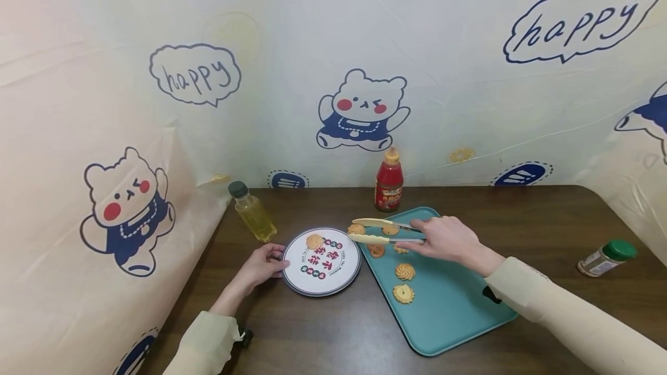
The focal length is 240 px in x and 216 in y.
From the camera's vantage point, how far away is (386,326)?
0.446m

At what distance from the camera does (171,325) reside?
48.6cm

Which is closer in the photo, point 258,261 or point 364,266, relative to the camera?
point 258,261

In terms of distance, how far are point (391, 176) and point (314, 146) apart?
201 millimetres

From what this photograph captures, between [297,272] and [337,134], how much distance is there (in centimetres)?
35.2

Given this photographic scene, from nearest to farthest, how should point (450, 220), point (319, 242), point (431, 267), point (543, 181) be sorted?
point (450, 220), point (431, 267), point (319, 242), point (543, 181)

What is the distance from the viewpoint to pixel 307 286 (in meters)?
0.514

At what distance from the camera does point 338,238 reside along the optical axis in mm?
593

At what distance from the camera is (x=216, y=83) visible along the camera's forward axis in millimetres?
425

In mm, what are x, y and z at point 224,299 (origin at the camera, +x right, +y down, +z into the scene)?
(-195, 205, 404)

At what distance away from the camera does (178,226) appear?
1.722 ft

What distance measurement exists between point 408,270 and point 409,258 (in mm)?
35

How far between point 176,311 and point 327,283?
0.312 meters

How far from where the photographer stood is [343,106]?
492 millimetres

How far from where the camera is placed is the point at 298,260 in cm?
56.1

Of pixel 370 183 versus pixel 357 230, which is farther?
pixel 370 183

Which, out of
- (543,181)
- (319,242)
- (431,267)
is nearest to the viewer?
(431,267)

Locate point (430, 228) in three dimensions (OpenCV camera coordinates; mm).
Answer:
(161, 84, 448)

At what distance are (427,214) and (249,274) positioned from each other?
0.428 meters

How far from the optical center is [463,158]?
60.0cm

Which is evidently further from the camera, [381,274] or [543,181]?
[543,181]

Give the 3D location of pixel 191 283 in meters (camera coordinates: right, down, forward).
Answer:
(-0.333, 0.236, 0.540)

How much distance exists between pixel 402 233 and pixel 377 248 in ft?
0.247
